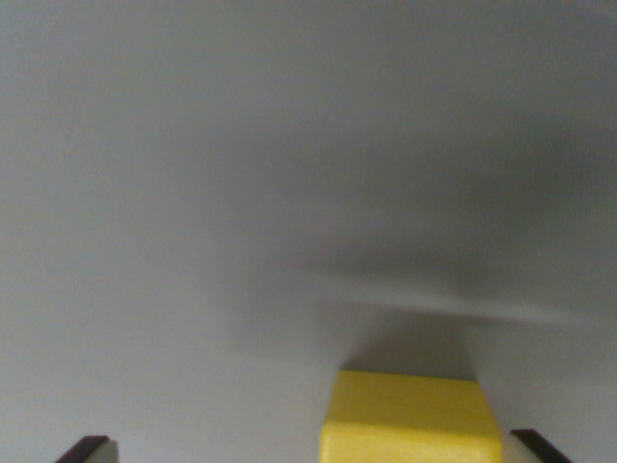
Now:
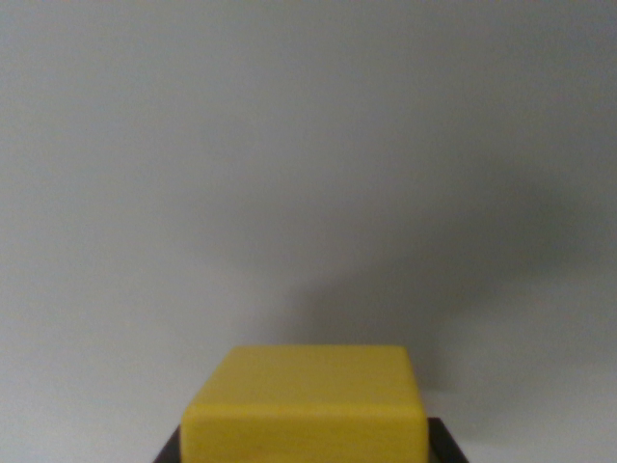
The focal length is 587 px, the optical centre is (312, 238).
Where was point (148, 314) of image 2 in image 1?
[233, 344]
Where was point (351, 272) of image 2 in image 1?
[412, 309]
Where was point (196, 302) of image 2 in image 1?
[275, 333]
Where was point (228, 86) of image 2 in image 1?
[306, 148]
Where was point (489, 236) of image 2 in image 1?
[533, 280]
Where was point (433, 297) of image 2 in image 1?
[484, 332]
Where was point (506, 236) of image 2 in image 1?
[548, 280]
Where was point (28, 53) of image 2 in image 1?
[132, 117]
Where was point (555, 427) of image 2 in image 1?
[589, 445]
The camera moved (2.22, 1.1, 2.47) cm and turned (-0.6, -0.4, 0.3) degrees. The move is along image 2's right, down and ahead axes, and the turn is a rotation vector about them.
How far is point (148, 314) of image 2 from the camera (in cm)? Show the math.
Match in image 1: (233, 344)
Lens distortion: small
Corrected for the turn = (233, 344) rotated by (0.6, 0.4, -0.3) degrees = (238, 338)
Shift in x = 238 - 148 = 90 px
Pixels from centre = 238 - 312 = -74 px
Depth = (focal length * move right - pixels from centre * move ahead) / shift = (587 * 2.22 - (-74) * 2.47) / 90 = (1303.14 - (-182.78)) / 90 = 1485.92 / 90 = 16.5 cm
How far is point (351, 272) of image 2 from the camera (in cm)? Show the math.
Match in image 1: (412, 309)
Lens distortion: small
Corrected for the turn = (412, 309) rotated by (0.6, 0.4, -0.3) degrees = (416, 302)
Shift in x = 416 - 351 = 65 px
Pixels from centre = 416 - 312 = 104 px
Depth = (focal length * move right - pixels from centre * move ahead) / shift = (587 * 2.22 - 104 * 2.47) / 65 = (1303.14 - 256.88) / 65 = 1046.26 / 65 = 16.1 cm
